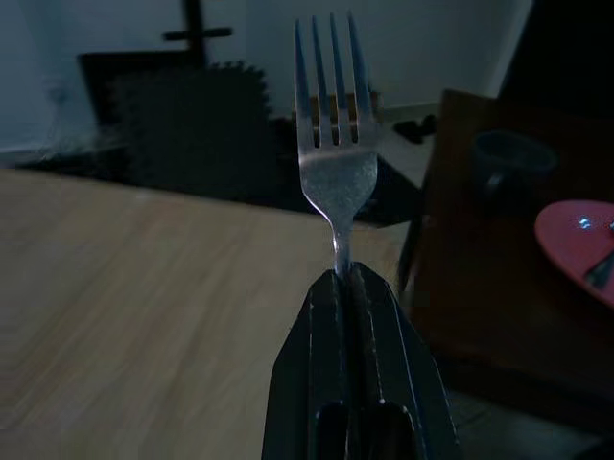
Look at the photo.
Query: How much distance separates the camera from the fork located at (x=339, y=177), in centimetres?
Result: The fork located at (x=339, y=177) sits about 12 cm away.
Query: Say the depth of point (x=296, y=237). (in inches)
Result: Roughly 14 in.
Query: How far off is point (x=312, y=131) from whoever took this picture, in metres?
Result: The depth is 0.12 m.
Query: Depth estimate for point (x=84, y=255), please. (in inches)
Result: It's about 13 in away.
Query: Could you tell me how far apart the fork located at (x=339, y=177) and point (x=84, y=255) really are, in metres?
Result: It comes to 0.28 m.
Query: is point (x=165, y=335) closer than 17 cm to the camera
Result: no
